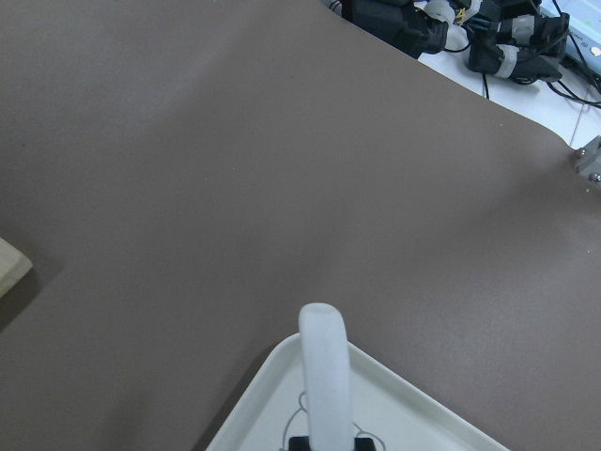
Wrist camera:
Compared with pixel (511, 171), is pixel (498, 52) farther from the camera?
yes

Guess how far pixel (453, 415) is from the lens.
about 0.269 m

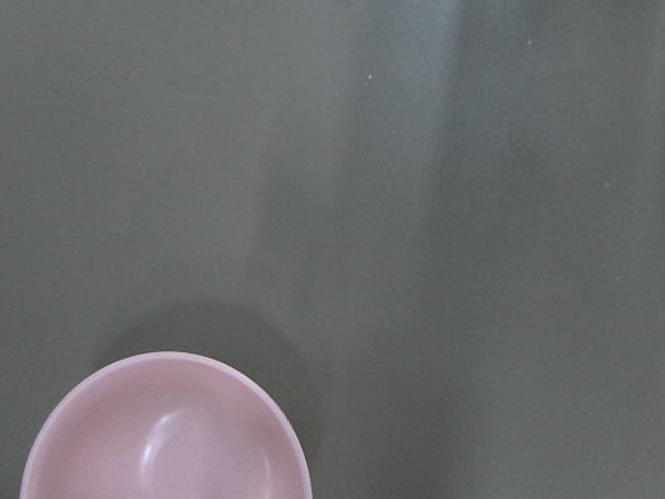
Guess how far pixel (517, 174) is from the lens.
about 0.322 m

